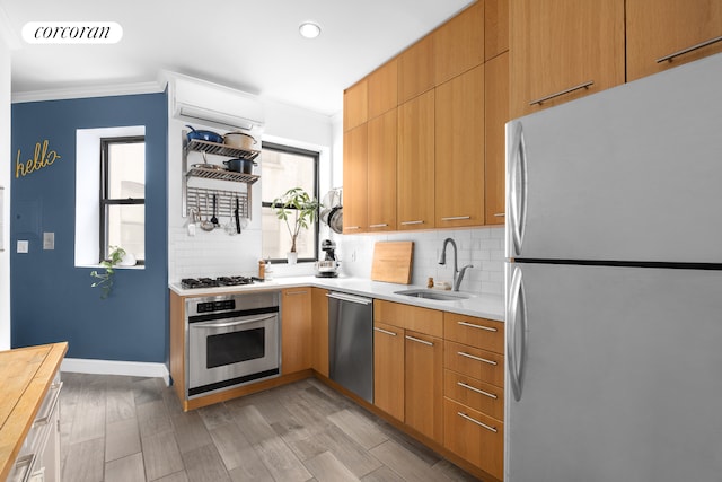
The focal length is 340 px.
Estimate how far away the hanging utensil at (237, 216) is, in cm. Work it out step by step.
Opposite edges: (236, 198), (238, 234)
True span ≈ 35.4 cm
Span in pixels = √((238 - 236)² + (234 - 198)²) = 36 px
Depth = focal length · true span / span in pixels = 340 · 35.4 / 36 = 334.3 cm
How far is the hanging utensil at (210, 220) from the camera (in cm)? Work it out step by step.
Opposite edges: (215, 195), (205, 231)
True span ≈ 35.3 cm
Span in pixels = √((215 - 205)² + (231 - 195)²) = 37 px
Depth = focal length · true span / span in pixels = 340 · 35.3 / 37 = 324.4 cm
